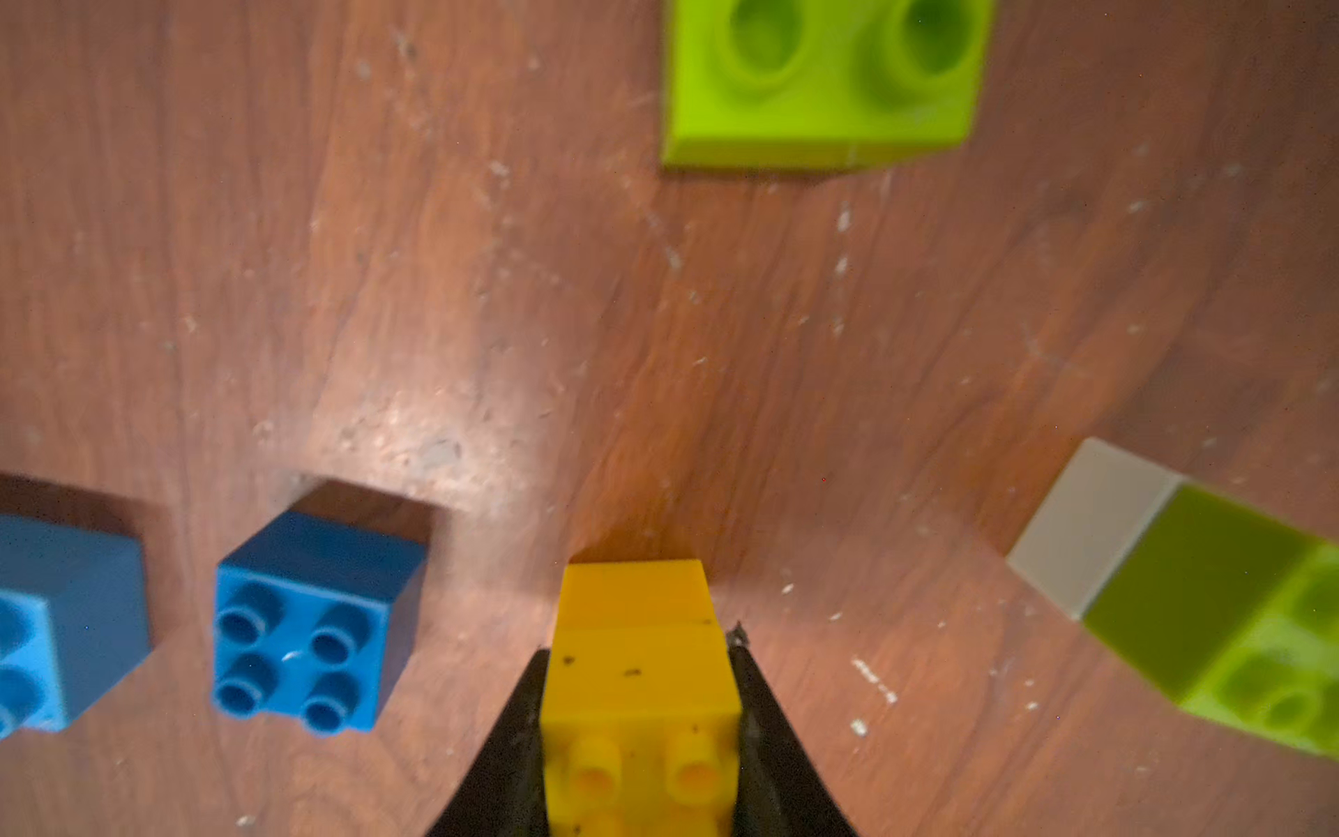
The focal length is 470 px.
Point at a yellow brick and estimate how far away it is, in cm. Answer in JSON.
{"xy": [639, 716], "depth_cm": 7.1}
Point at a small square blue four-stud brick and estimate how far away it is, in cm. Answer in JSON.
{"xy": [318, 585], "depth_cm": 8.8}
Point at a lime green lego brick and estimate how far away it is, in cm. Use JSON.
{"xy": [797, 82], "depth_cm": 4.6}
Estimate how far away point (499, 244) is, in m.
0.087
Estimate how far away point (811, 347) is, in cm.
9.5
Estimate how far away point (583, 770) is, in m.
0.070
